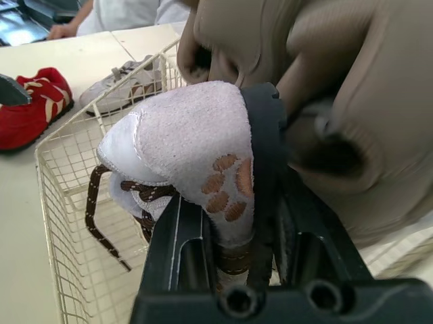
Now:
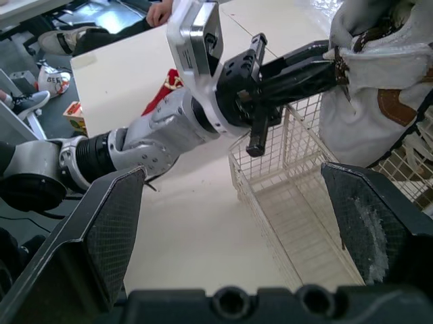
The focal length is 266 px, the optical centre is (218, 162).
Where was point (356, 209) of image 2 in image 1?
on the gripper
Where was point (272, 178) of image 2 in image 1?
hidden
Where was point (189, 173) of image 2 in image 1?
[23, 180]
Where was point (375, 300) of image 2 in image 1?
on the gripper
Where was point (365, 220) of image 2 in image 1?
on the gripper
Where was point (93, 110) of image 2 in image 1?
out of view
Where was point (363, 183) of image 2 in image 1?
on the gripper
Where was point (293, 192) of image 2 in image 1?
hidden
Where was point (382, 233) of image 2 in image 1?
on the gripper
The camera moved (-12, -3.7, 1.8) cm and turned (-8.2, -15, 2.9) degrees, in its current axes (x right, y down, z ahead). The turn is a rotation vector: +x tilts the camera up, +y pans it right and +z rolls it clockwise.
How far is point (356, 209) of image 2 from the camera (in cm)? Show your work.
In image 1: it moves with the camera, so can't triangulate
Depth by eye: about 7.8 cm
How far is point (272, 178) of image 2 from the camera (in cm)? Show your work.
In image 1: hidden, so can't triangulate
Depth by eye: about 37.0 cm
